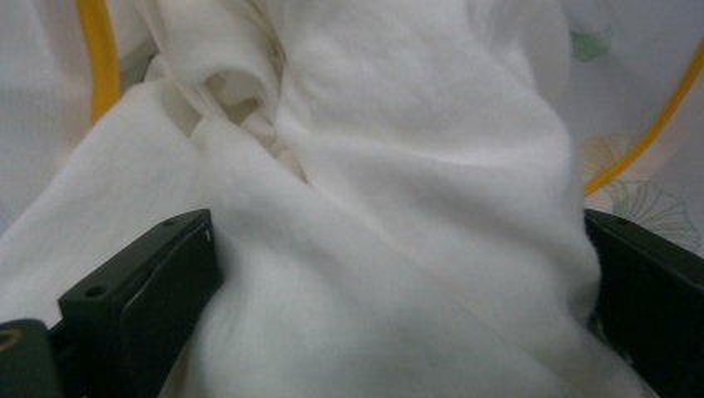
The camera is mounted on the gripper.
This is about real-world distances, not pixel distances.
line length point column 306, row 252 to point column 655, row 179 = 183mm.
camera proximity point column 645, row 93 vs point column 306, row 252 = Point column 306, row 252.
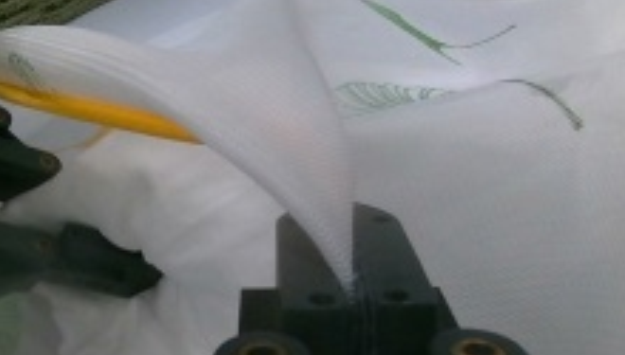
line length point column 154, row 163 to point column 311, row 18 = 195mm.
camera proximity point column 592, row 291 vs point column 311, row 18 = Point column 592, row 291.
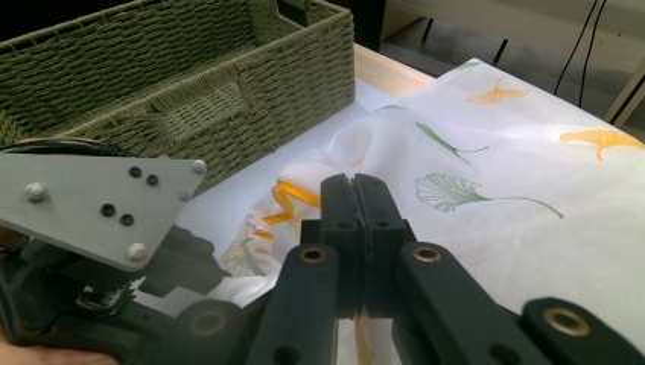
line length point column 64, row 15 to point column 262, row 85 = 590mm.
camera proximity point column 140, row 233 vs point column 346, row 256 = Point column 346, row 256.
